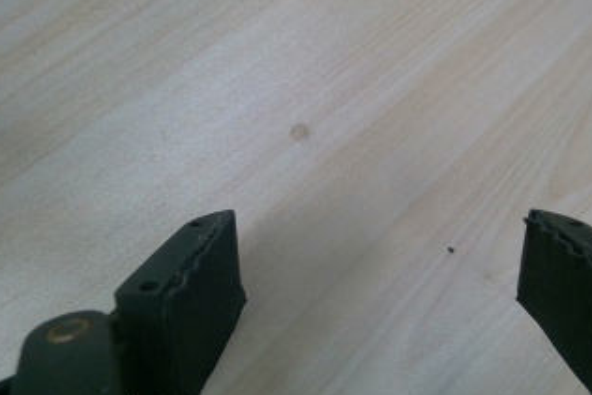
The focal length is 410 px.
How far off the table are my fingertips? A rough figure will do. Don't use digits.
twenty-two millimetres
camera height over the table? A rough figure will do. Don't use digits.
one hundred twenty-seven millimetres
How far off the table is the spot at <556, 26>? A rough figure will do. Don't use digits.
zero millimetres
